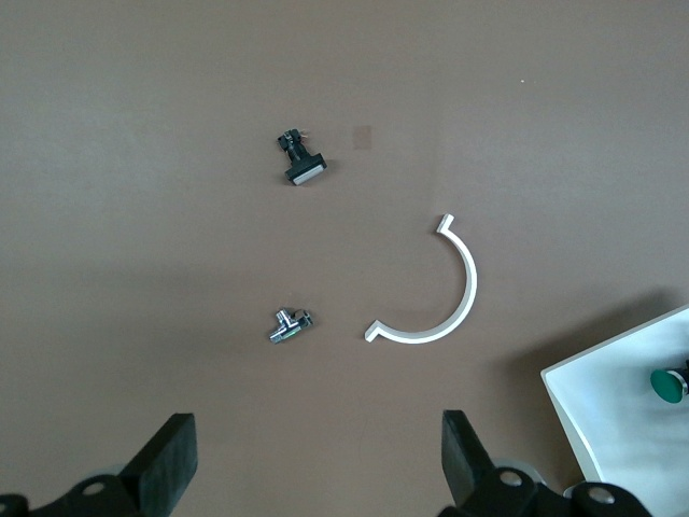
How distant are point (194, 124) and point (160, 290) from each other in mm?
221

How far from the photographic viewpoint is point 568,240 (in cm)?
54.8

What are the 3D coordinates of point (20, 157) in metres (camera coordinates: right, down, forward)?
(-0.422, -0.136, 0.534)

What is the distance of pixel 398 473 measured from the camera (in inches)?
22.98

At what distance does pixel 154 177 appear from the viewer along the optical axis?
53.7 cm

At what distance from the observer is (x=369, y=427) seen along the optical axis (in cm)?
57.6

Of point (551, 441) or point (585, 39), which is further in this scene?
point (551, 441)

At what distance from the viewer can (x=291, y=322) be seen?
54.6 centimetres

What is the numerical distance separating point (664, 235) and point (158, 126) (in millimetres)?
676

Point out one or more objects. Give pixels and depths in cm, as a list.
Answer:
- green cap (670, 383): 49.4 cm

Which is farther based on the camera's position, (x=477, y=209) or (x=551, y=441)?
(x=551, y=441)

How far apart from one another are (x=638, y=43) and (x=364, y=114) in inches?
13.98

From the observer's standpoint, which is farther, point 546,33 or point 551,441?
point 551,441

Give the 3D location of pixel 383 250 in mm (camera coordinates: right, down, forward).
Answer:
(47, -17, 548)

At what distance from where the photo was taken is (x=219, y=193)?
540 millimetres

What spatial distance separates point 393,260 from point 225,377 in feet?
0.912

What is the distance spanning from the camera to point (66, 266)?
550 millimetres

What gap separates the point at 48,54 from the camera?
519 mm
